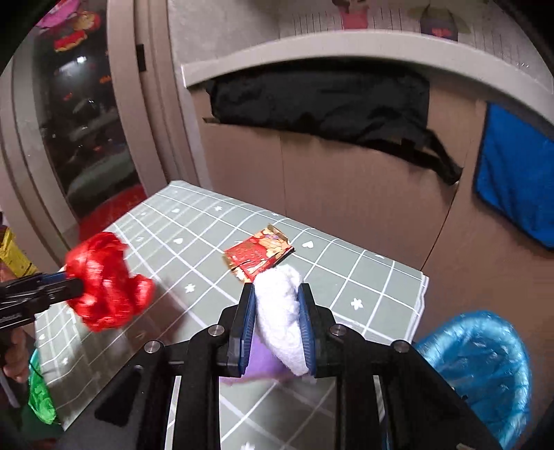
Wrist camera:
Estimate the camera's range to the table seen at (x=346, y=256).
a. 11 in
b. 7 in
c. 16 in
a.

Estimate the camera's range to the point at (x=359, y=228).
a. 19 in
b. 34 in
a.

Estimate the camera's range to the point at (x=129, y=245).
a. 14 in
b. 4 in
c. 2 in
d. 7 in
a.

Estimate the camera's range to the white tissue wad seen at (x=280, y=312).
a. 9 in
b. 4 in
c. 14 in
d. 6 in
b.

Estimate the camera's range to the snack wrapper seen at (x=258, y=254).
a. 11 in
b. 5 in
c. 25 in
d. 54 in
a.

